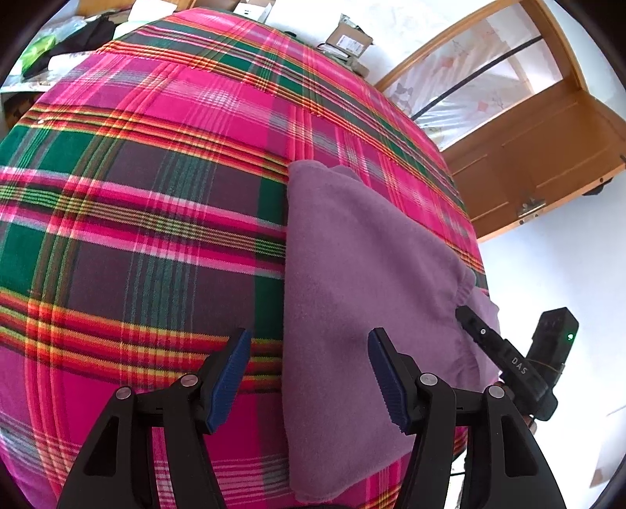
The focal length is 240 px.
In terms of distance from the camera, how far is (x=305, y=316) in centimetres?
12.2

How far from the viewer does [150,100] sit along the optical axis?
4.81 inches

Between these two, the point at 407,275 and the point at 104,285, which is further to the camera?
the point at 407,275

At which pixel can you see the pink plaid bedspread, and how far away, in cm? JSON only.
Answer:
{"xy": [149, 188], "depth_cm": 11.3}

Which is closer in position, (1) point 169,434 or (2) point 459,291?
(1) point 169,434

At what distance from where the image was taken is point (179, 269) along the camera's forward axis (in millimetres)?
113

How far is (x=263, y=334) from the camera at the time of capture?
0.13 m

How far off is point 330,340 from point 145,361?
0.314 feet

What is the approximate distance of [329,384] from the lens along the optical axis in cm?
11.4

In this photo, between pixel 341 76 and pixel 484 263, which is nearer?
pixel 341 76

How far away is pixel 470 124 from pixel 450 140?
24.7 centimetres

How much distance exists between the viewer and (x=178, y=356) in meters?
0.10

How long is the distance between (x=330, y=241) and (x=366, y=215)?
4.0 cm

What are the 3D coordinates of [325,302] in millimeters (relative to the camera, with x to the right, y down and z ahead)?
(7, 18, 129)

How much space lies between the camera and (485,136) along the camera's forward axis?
1207 mm

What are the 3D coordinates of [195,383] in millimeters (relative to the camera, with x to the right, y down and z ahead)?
(-41, 40, 71)

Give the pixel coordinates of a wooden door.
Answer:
(548, 157)

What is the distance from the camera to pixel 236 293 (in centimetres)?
12.9

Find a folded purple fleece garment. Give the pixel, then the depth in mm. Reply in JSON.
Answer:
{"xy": [364, 274], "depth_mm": 152}

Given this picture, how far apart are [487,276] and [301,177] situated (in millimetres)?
1466
